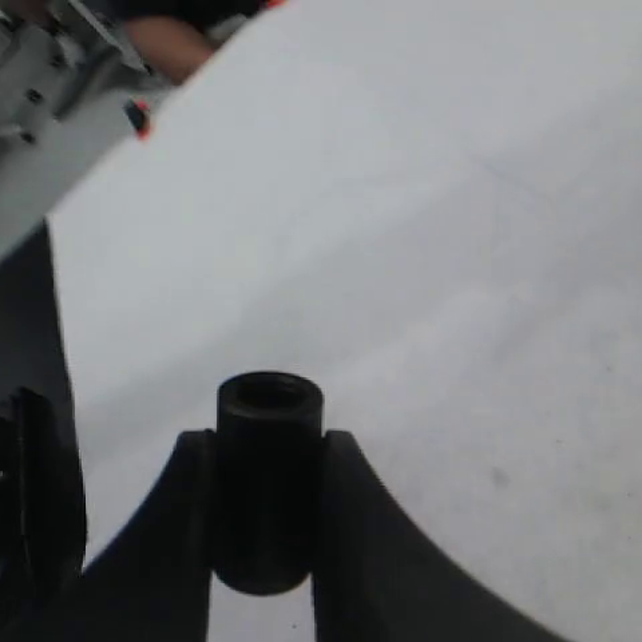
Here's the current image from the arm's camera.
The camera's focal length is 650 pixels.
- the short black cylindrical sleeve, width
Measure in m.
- 0.017 metres
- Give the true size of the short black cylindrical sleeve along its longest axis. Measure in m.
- 0.037 metres
